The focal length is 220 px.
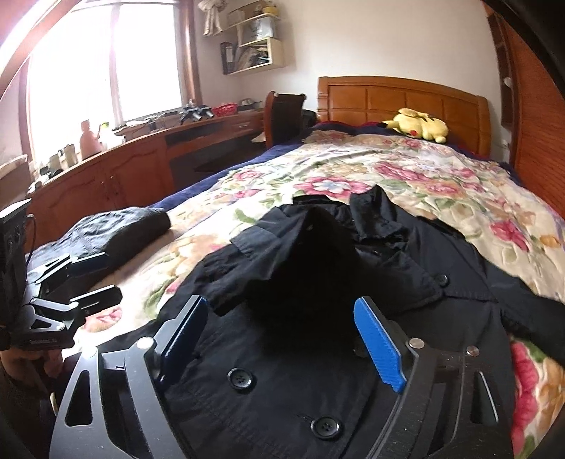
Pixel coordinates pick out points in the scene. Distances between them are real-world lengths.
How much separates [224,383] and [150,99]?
1785 millimetres

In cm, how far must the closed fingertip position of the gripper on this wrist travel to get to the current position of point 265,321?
11.6

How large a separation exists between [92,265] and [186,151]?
113.1 centimetres

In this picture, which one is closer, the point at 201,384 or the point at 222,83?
the point at 201,384

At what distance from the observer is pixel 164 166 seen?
1.00 meters

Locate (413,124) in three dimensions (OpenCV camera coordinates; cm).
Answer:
(81.9, -72.5, 104.6)

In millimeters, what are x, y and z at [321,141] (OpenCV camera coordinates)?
(238, -583, 1177)

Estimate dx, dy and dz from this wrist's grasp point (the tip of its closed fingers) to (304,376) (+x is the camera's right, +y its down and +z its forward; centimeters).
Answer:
(2.0, 8.5, 4.4)

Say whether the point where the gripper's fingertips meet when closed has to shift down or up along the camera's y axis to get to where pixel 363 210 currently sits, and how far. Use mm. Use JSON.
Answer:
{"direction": "up", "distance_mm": 95}

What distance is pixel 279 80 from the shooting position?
5.143 feet

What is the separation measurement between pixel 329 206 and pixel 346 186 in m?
0.18

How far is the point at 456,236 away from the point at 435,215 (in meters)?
0.13

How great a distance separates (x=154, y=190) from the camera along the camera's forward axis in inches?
38.83

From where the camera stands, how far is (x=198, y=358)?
0.636 ft

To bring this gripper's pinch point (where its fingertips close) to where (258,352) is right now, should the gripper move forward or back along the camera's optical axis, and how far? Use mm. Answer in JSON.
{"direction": "forward", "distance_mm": 71}

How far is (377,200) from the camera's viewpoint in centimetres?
42.3

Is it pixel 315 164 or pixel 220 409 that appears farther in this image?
pixel 315 164

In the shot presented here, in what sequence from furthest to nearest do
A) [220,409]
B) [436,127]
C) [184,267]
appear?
[436,127], [184,267], [220,409]

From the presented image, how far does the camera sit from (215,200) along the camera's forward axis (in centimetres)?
56.7

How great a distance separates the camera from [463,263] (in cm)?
23.8

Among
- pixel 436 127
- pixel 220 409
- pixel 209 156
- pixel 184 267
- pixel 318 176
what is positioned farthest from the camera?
pixel 209 156

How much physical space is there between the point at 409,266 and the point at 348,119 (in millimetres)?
1506

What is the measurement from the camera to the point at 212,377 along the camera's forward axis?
0.18 meters

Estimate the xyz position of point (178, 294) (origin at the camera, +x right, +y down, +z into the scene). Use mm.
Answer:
(-137, 71, 270)

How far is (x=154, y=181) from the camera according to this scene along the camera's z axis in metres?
0.97

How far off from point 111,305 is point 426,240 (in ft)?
1.35
